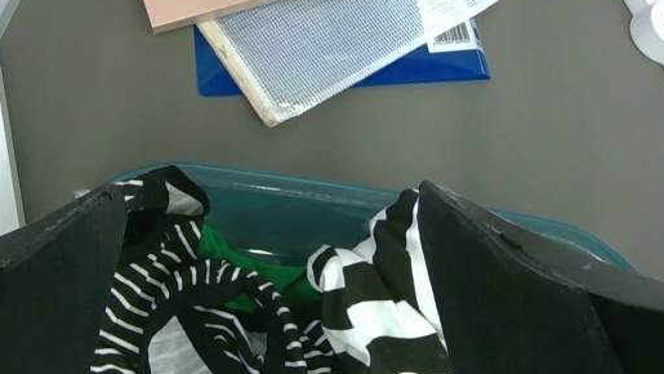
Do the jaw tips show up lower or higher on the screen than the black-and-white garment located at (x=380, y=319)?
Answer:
Higher
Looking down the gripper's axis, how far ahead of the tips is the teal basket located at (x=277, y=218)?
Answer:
About 8.1 cm
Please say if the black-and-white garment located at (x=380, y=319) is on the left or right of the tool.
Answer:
Right
